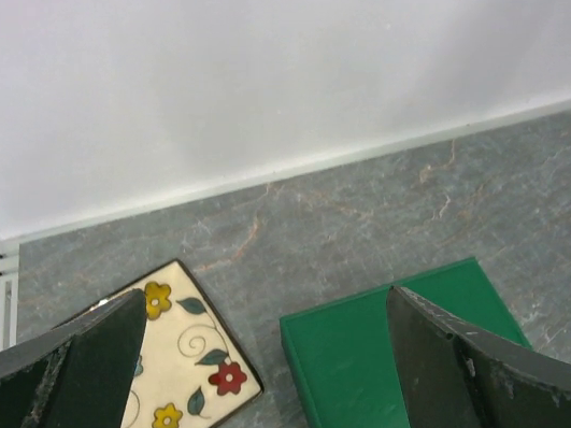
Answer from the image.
How far ahead of the fingertips is the flowered tile, measured along the gripper's pointing direction?
11.2cm
To grab the flowered tile, do I steer left or right?
left
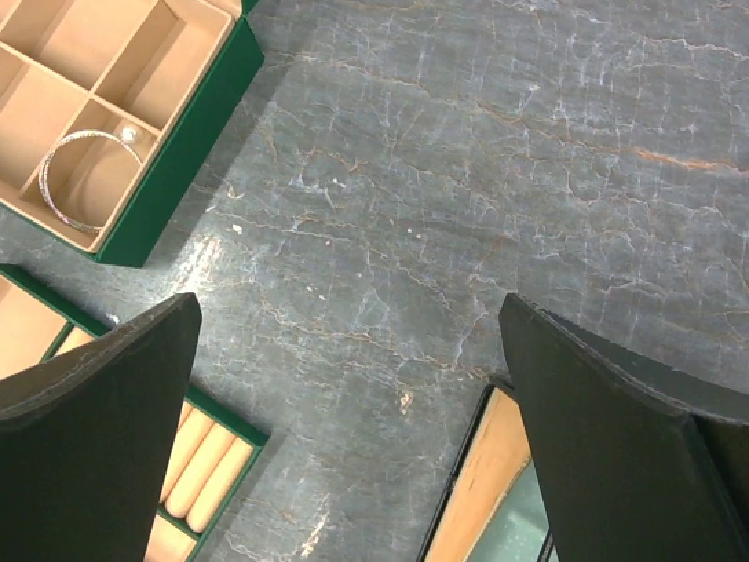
How far ahead of the fingertips is the green jewelry box at pixel x=72, y=17, measured along the gripper's pointing direction?
29.1cm
To grab the green jewelry box at pixel x=72, y=17, do I steer left or right?
left
